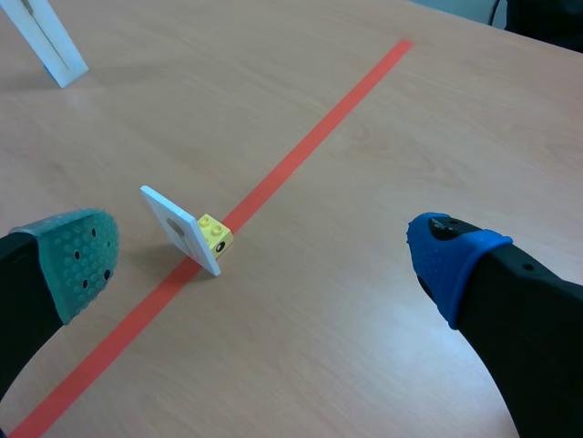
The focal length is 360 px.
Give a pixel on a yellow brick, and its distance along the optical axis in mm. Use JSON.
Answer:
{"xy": [216, 234], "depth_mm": 326}

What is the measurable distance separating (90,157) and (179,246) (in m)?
0.177

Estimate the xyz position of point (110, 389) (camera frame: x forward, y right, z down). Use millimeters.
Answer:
(278, -147, 136)

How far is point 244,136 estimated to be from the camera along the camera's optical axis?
416 mm

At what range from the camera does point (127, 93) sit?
0.465m

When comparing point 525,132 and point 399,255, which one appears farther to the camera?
point 525,132

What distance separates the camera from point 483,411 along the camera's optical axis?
0.860ft

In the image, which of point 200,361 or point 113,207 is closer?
point 200,361

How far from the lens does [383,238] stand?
13.40 inches

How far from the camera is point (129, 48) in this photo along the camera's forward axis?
52.0cm

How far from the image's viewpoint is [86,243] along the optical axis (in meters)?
0.096

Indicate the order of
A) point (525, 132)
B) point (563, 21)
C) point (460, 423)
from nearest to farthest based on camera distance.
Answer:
point (460, 423) → point (525, 132) → point (563, 21)

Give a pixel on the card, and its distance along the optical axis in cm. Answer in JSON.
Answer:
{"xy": [178, 229], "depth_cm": 29.1}

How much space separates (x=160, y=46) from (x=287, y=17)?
196 millimetres

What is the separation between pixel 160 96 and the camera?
0.459 m

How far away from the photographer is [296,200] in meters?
0.366

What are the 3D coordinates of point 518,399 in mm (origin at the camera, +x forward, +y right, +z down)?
(74, 47, 39)

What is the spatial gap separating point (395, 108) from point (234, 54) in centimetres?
24.1

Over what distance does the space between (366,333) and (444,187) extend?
17.5 cm
